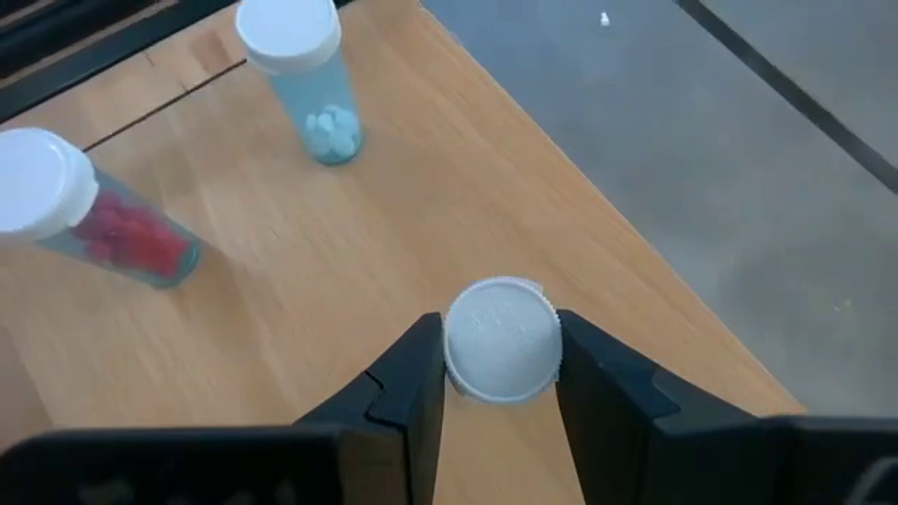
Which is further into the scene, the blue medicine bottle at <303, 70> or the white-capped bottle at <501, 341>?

blue medicine bottle

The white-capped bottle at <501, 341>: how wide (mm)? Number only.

24

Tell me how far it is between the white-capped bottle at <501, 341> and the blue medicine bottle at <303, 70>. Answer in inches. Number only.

3.2

